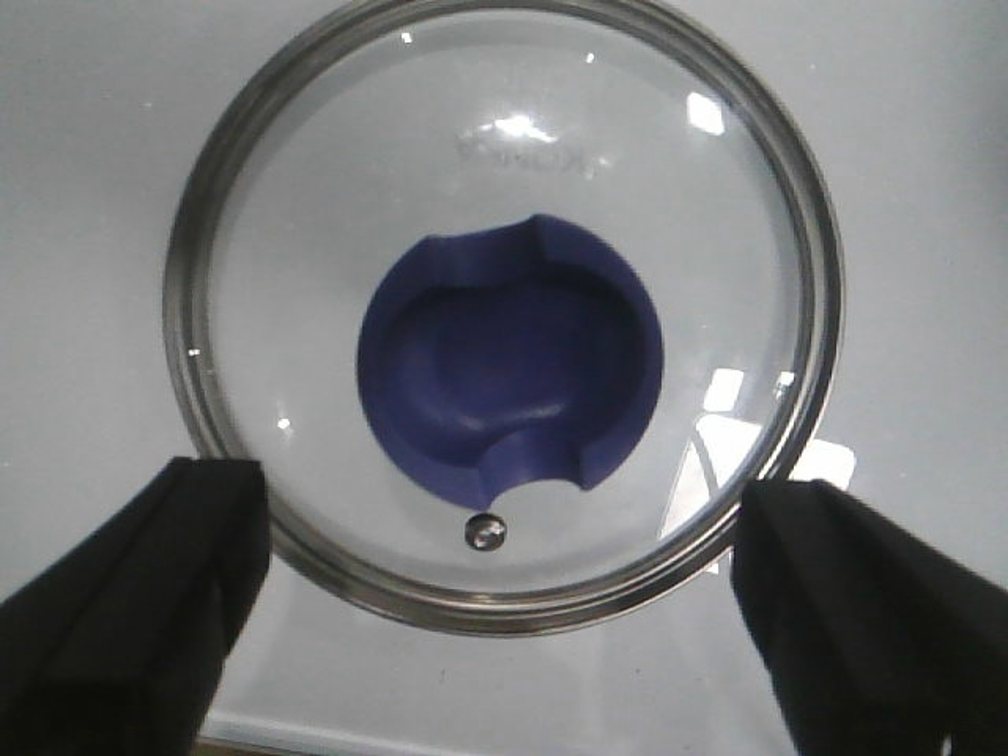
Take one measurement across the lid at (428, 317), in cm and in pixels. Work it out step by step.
Real span ≈ 17.1 cm
Opposite edges: (166, 317), (838, 317)
Span in pixels = 838 − 166 = 672 px
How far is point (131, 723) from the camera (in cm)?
7.1
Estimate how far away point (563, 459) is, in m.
0.154
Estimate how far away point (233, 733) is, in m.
0.218
